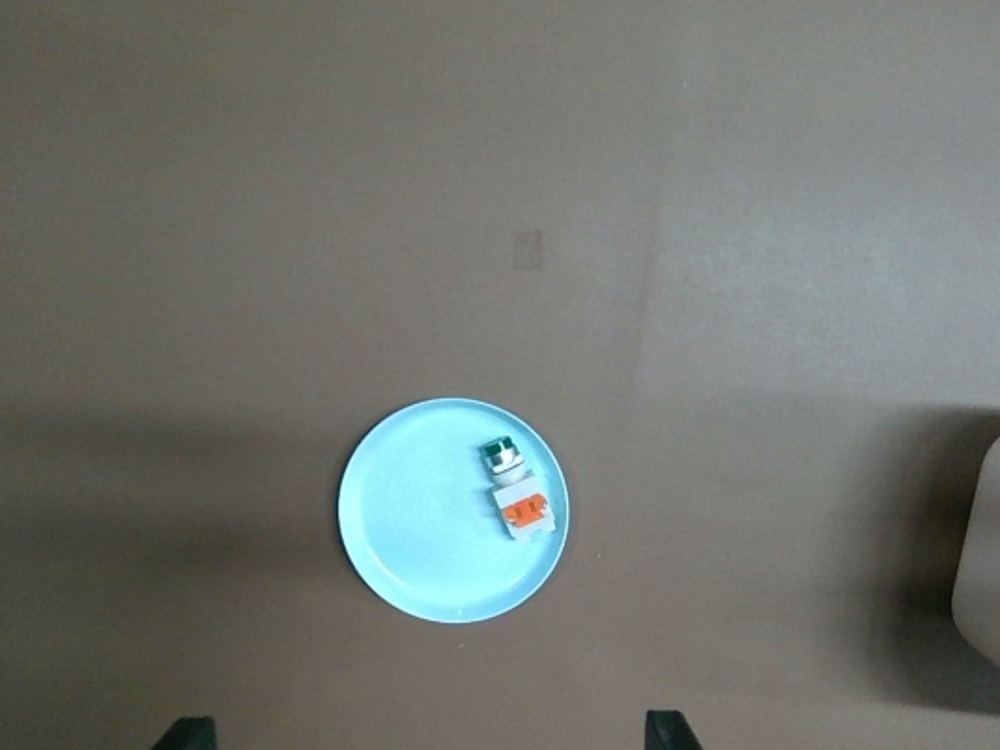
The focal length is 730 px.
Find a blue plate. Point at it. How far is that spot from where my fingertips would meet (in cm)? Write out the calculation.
Where the fingertips would meet: pixel (435, 731), depth ≈ 16.4 cm
Blue plate: pixel (427, 541), depth ≈ 59.4 cm
Ahead = object depth - fingertip depth = 59.4 - 16.4 = 43.0 cm
Right of the fingertips ≈ -3.4 cm
Down from the fingertips ≈ 0.7 cm
Total distance = √(ahead² + right² + down²) = √(43.0² + (-3.4)² + 0.7²) = 43.1 cm
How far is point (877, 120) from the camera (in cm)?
53.7
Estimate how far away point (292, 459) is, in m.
0.589
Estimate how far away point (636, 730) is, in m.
0.621
